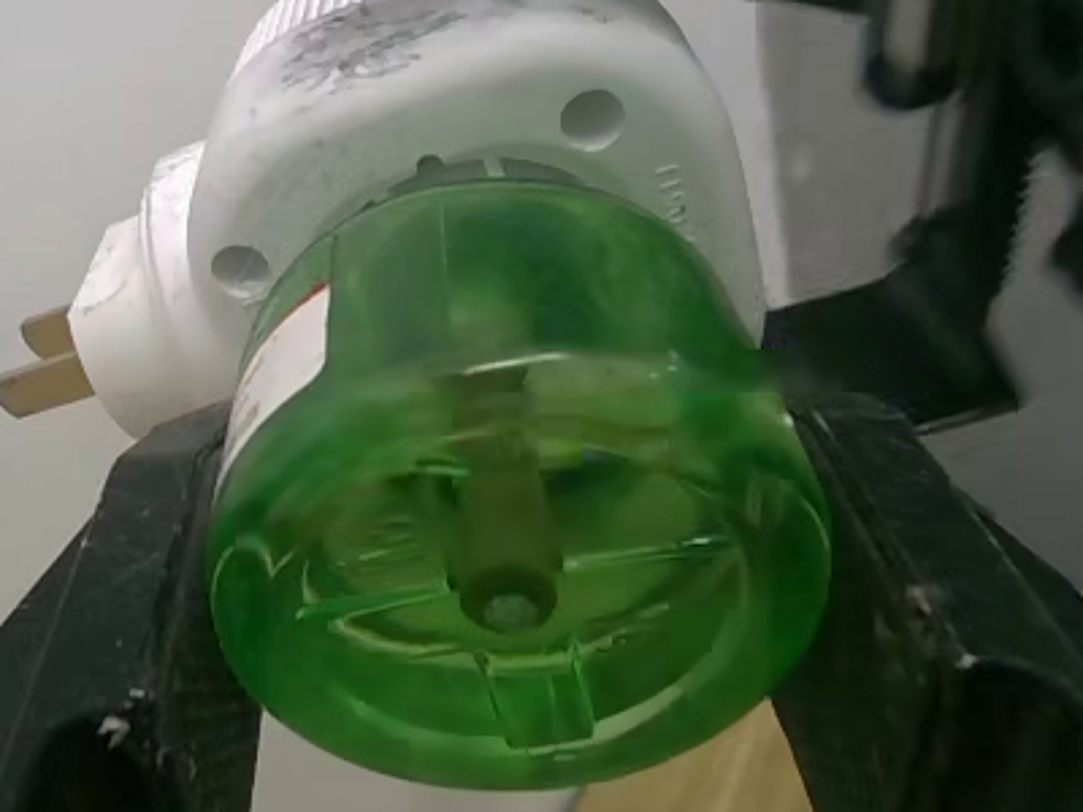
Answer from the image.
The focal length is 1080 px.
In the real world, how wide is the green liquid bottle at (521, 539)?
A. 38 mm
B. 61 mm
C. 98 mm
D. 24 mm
A
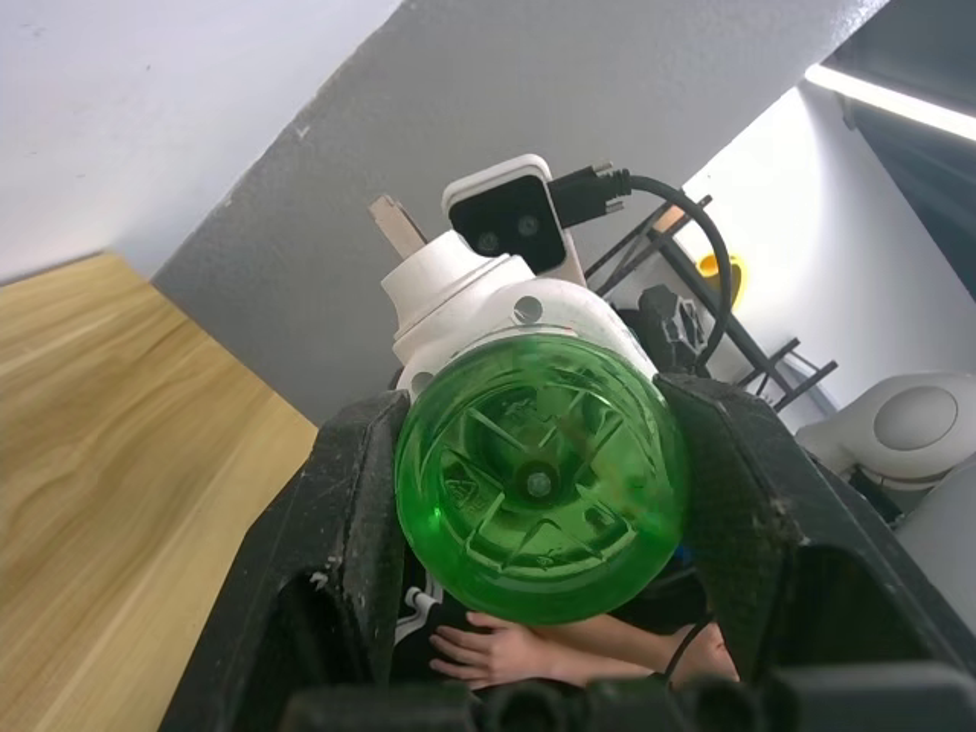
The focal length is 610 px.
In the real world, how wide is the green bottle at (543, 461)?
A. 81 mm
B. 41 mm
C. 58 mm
B
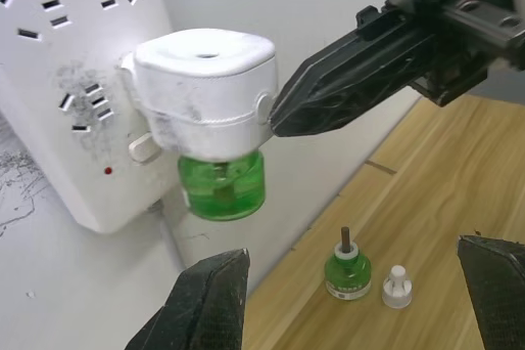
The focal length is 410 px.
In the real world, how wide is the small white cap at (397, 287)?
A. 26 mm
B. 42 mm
A
